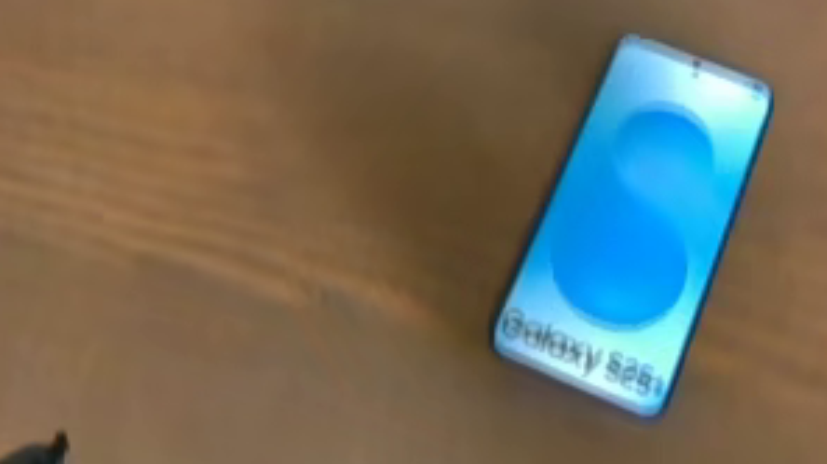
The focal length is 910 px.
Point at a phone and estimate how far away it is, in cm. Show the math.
Position in the image: (602, 311)
Edges: (552, 192), (720, 255)
Span in pixels = √((720 − 552)² + (255 − 192)²) = 179 px
True span ≈ 7.4 cm
Depth = focal length × true span / span in pixels = 910 × 7.4 / 179 = 37.6 cm
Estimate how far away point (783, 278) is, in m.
0.380
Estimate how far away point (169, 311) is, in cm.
37.1
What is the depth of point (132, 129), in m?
0.399
